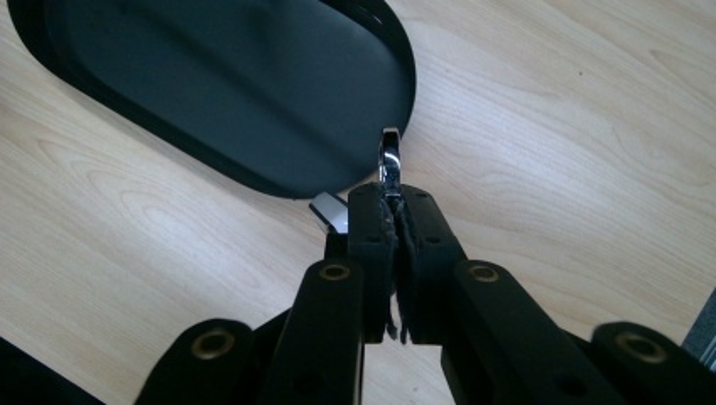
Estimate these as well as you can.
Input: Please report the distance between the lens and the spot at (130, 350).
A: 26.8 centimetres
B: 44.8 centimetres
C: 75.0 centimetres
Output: A
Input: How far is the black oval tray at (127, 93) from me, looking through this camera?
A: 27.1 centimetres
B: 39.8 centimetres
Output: A
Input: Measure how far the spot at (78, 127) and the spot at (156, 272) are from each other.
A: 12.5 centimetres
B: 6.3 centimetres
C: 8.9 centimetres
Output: A
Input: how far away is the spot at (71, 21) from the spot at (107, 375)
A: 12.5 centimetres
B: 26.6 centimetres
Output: B
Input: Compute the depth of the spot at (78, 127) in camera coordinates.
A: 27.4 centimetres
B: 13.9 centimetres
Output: A
